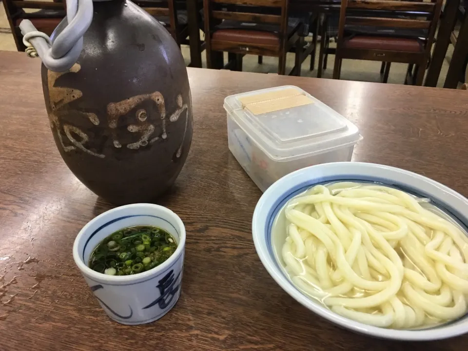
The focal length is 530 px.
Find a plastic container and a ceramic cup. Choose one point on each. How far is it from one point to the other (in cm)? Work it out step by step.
Plastic container: at (287, 137), depth ≈ 53.2 cm
Ceramic cup: at (138, 286), depth ≈ 39.4 cm
Difference in the image plane ≈ 17.5 cm
Depth difference = 53.2 - 39.4 = 13.8 cm
Total distance = √(difference in the image plane² + depth difference²) = √(17.5² + 13.8²) = 22.3 cm
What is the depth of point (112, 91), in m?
0.44
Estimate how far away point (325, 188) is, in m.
0.49
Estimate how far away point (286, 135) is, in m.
0.54
